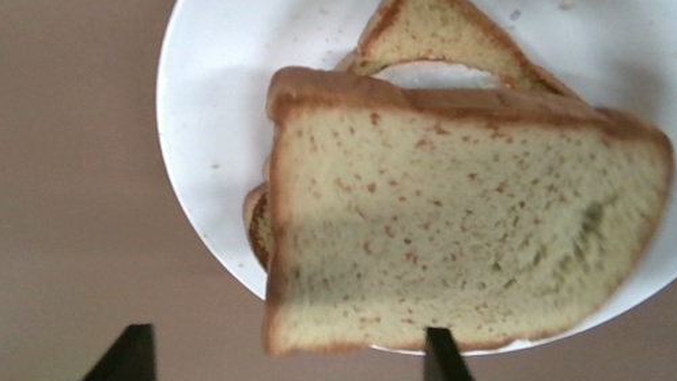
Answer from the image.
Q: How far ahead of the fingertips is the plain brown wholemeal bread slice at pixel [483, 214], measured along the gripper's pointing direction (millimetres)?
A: Approximately 17 millimetres
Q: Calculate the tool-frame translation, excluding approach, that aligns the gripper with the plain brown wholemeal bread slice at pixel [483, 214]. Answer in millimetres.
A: 63 millimetres right, 38 millimetres up
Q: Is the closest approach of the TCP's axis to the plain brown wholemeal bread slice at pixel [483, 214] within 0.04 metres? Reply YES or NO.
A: NO
